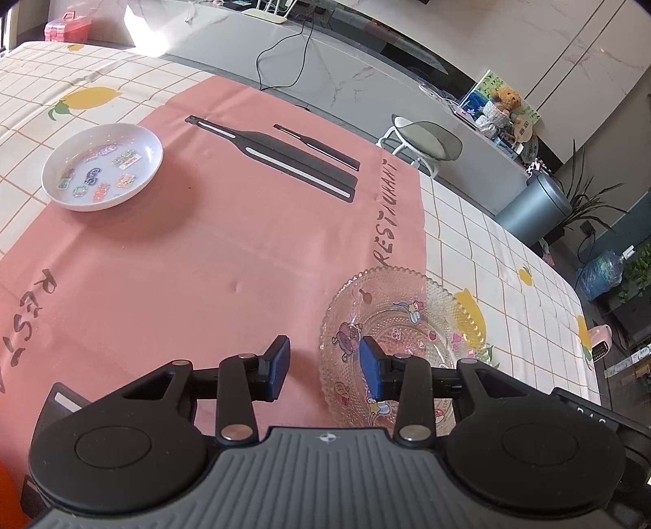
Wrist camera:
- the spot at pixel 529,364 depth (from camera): 0.263 m
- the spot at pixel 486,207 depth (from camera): 1.442 m
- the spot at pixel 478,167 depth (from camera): 1.297 m
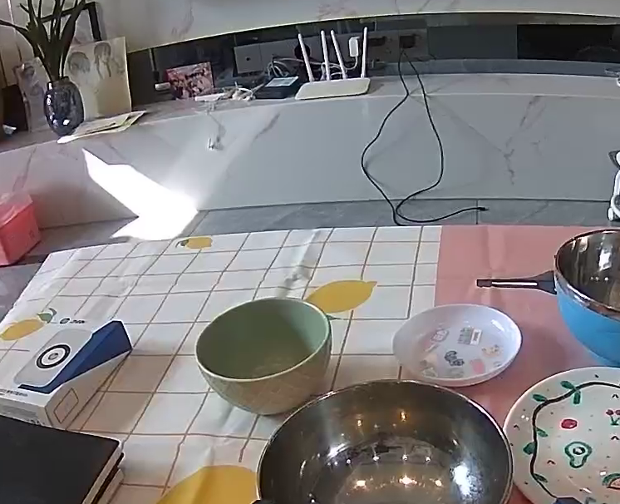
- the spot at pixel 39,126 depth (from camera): 2.083 m
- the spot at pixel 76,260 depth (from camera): 0.743 m
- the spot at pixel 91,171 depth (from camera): 1.911 m
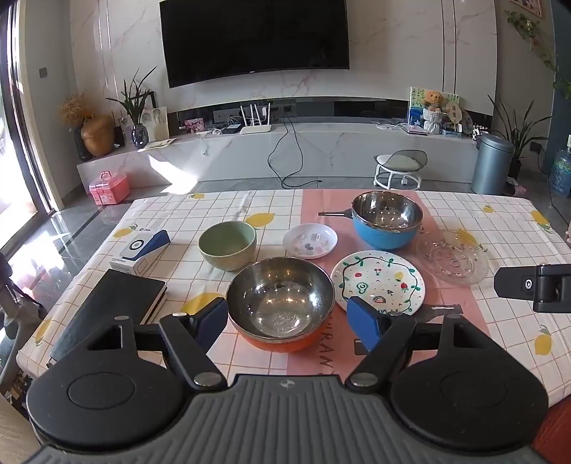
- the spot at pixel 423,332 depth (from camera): 0.085 m
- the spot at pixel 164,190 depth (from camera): 1.750 m
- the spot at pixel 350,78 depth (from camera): 1.494 m
